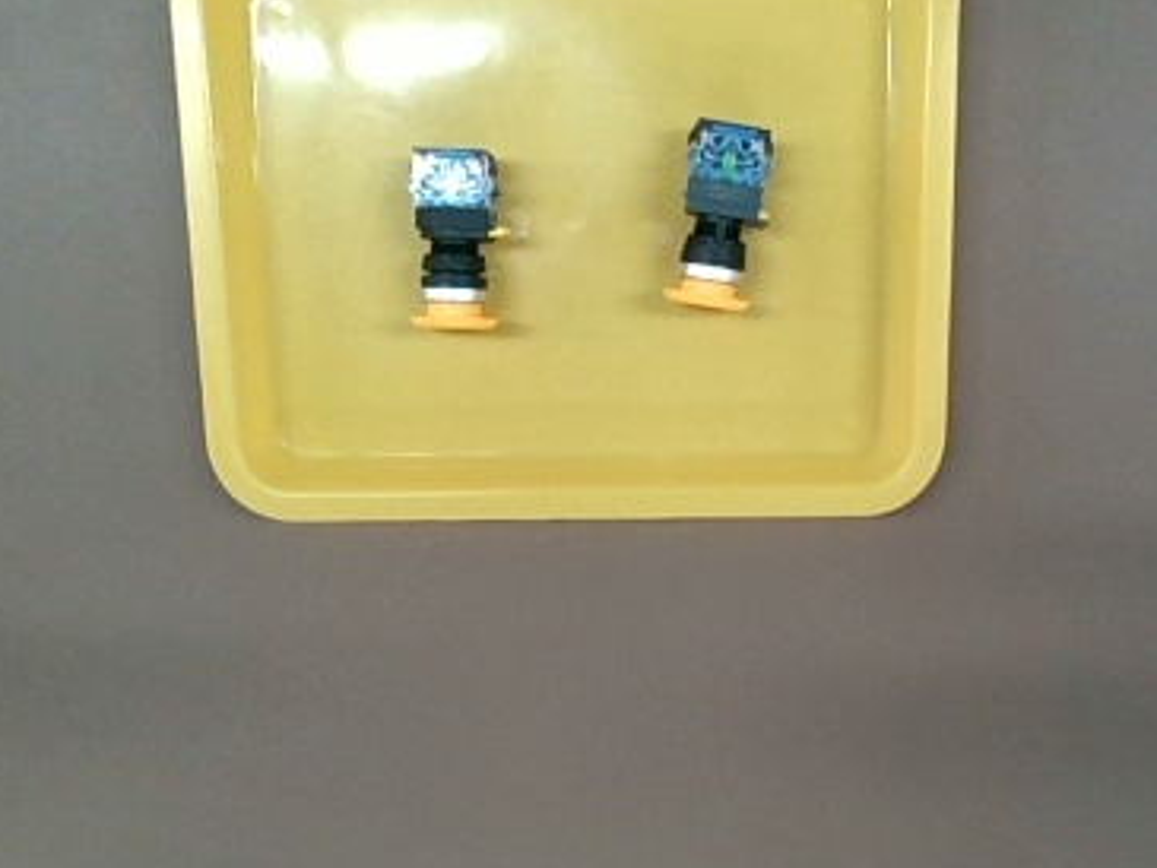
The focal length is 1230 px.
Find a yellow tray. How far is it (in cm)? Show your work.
Pixel: (556, 36)
Edge pixels: (189, 211), (950, 207)
Apparent size = √((950 − 189)² + (211 − 207)²) = 761 px
Real size ≈ 33.5 cm
Distance from the camera = focal length × real size / apparent size = 1230 × 33.5 / 761 = 54.1 cm
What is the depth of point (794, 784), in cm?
61.5
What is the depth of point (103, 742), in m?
0.608
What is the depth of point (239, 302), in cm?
55.4
